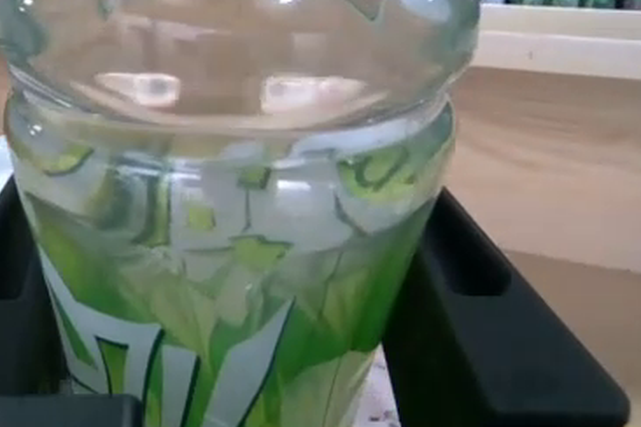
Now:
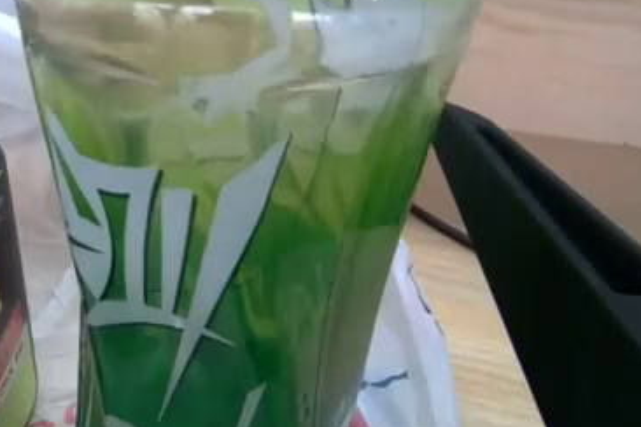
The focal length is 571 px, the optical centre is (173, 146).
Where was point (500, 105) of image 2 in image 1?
[510, 229]
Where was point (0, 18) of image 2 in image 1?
hidden
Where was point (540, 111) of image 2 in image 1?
[547, 236]
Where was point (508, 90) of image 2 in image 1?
[517, 216]
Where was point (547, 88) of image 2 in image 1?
[552, 216]
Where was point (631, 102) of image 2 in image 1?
[631, 232]
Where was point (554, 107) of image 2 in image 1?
[560, 234]
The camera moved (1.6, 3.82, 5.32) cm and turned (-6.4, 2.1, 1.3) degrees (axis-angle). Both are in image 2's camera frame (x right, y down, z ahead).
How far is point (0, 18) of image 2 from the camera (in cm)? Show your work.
In image 1: hidden, so can't triangulate
Depth ≈ 22.1 cm
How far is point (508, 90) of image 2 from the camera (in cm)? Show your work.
In image 1: (517, 216)
Lens distortion: small
Without the rotation = (517, 216) rotated by (6.4, -2.1, -1.3) degrees = (488, 144)
Disparity in y = 144 - 90 = 54 px
Pixels from centre = 144 - 146 = -2 px
Depth = (focal length · move down - pixels from centre · move ahead) / disparity = (571 · 3.82 - (-2) · 5.32) / 54 = (2181.22 - (-10.64)) / 54 = 2191.86 / 54 = 40.6 cm
